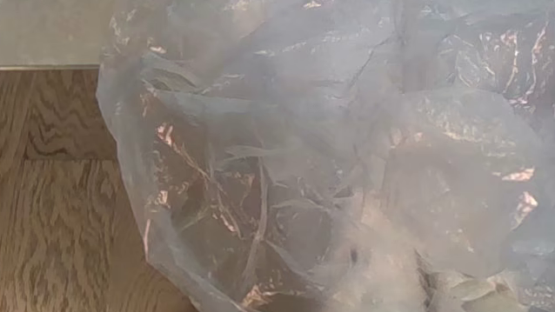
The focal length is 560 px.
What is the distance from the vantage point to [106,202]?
2.507 feet

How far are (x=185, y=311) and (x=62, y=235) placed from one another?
19.3 cm

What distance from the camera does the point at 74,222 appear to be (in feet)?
2.499

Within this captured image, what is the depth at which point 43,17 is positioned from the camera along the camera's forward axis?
883mm

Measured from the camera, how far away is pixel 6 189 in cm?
79.4

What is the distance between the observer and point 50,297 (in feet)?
2.402

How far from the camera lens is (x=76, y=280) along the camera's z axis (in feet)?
2.410

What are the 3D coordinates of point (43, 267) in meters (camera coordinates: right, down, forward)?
(-0.293, 0.143, 0.748)

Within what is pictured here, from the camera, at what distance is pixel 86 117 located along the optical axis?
31.94 inches

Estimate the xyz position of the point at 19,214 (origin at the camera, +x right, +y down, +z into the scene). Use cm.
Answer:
(-33.0, 7.9, 77.8)

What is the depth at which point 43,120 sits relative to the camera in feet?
2.697

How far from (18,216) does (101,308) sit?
16.9 centimetres

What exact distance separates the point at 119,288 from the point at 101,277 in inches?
1.10

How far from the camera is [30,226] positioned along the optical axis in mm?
770

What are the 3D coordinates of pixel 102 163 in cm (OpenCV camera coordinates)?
(-22.7, 1.3, 78.4)

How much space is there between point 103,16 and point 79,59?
72 millimetres
